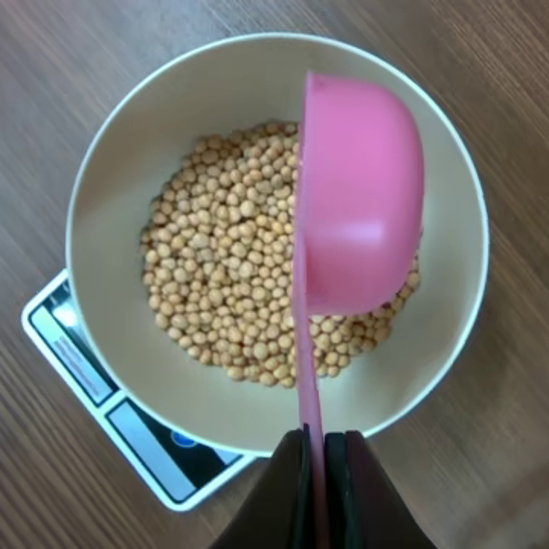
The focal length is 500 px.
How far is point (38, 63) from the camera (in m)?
0.303
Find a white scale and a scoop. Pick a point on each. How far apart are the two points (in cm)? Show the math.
White scale: at (183, 467), depth: about 27.9 cm
Scoop: at (359, 177), depth: about 11.8 cm
Gap across the image: about 15.9 cm
Depth gap = 27.9 - 11.8 = 16.1 cm
Straight-line distance = sqrt(gap across the image^2 + depth gap^2) = sqrt(15.9^2 + 16.1^2) = 22.6 cm
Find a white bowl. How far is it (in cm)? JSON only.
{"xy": [231, 86], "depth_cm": 21.7}
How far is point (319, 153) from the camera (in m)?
0.119
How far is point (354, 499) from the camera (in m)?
0.066
